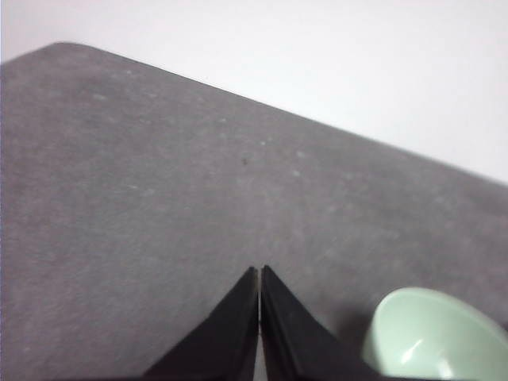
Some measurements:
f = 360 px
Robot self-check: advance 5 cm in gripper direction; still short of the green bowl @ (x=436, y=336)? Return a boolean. True
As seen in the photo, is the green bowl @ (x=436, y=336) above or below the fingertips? Below.
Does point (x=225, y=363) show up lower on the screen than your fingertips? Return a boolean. True.
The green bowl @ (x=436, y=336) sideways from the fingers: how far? Right 13.9 cm.
